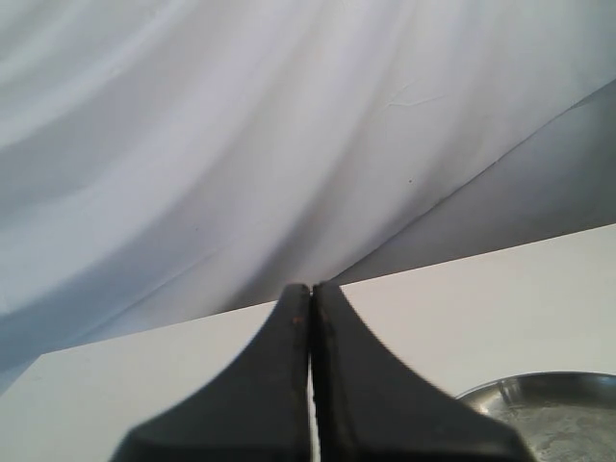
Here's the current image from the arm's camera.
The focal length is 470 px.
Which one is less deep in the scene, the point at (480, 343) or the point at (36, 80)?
The point at (480, 343), by the look of it.
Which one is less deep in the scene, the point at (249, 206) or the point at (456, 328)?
The point at (456, 328), by the look of it.
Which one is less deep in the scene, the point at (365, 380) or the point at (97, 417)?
The point at (365, 380), by the look of it.
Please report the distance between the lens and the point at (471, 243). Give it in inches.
Its depth is about 29.8 in.
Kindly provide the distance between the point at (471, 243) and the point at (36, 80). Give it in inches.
About 26.0 in.
